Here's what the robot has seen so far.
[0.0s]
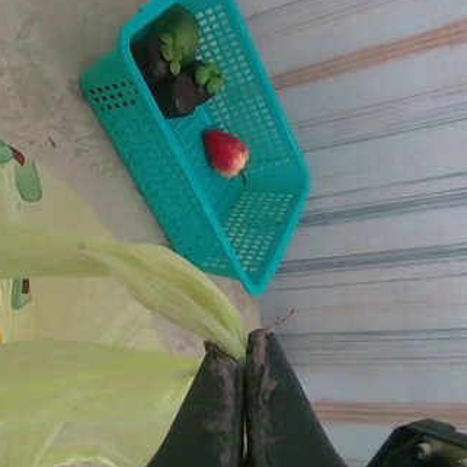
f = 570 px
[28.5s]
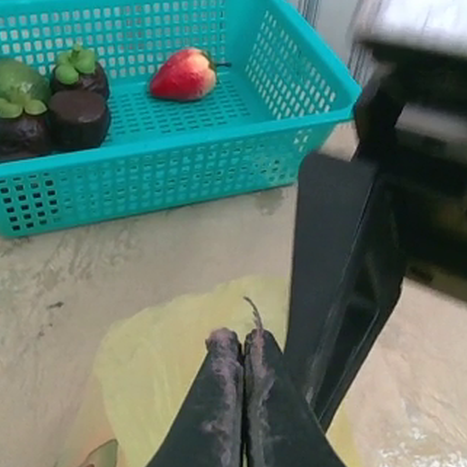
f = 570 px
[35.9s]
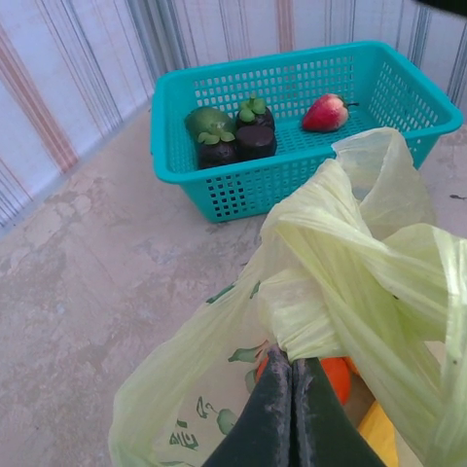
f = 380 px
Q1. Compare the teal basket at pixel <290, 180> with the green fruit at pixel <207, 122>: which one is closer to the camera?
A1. the teal basket

